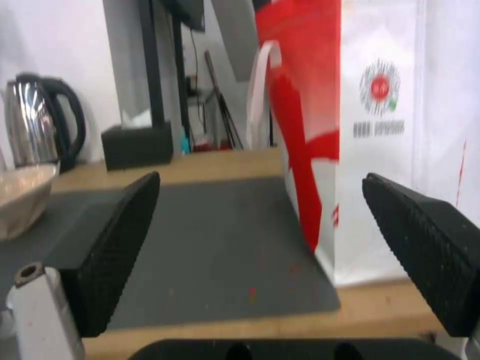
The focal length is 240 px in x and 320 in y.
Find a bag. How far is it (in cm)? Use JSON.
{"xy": [335, 60], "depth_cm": 27.5}
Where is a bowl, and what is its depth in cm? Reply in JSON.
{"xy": [19, 214], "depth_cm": 45.3}
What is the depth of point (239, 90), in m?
3.00
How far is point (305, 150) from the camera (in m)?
0.32
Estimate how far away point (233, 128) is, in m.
3.15
